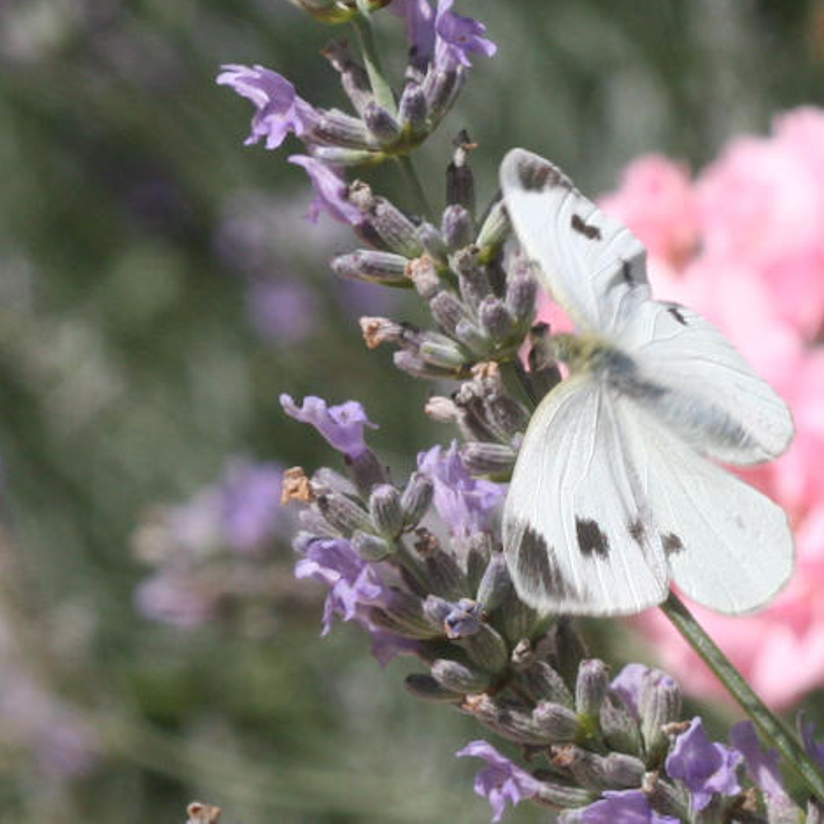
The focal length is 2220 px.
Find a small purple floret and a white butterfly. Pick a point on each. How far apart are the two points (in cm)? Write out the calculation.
Small purple floret: at (269, 104), depth ~ 20.8 cm
White butterfly: at (635, 433), depth ~ 20.5 cm
Offset across the image ~ 4.6 cm
Depth offset = 20.8 - 20.5 = 0.3 cm
Total distance = sqrt(offset across the image**2 + depth offset**2) = sqrt(4.6**2 + 0.3**2) = 4.6 cm
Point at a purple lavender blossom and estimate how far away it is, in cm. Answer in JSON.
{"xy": [416, 13], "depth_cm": 21.5}
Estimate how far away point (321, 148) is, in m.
0.206
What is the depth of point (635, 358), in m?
0.207
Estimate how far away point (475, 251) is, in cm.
20.3
